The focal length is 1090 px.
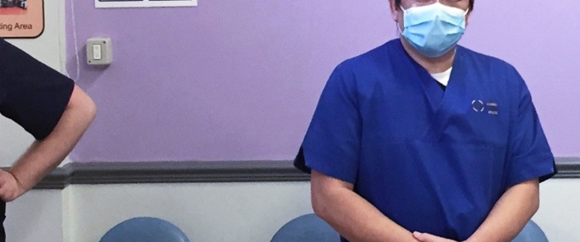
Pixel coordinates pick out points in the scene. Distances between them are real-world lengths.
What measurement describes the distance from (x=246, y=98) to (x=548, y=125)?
0.84 m

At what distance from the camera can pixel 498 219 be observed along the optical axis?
208 cm

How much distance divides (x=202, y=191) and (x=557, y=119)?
3.30 feet

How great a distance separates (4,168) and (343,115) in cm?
120

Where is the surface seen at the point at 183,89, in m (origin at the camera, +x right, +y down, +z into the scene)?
(-0.30, -0.09, 3.04)

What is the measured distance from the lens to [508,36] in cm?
296

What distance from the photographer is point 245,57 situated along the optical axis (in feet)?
9.93

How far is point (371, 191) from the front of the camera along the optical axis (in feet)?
6.98

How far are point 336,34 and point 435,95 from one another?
0.93 metres

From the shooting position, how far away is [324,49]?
3010 mm

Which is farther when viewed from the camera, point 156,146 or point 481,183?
point 156,146

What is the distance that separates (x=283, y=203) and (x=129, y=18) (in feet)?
2.17

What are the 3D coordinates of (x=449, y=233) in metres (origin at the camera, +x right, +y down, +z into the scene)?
(0.31, 0.22, 2.07)

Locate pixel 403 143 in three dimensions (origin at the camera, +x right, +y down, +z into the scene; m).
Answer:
(0.22, 0.04, 2.08)

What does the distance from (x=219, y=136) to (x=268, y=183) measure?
19 centimetres

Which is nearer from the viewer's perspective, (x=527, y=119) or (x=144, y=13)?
(x=527, y=119)

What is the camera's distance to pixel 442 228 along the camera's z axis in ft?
6.79

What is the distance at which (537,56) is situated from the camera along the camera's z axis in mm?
2956

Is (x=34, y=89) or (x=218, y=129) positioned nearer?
(x=34, y=89)

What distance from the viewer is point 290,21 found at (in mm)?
3012

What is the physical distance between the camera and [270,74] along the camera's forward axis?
9.93 ft
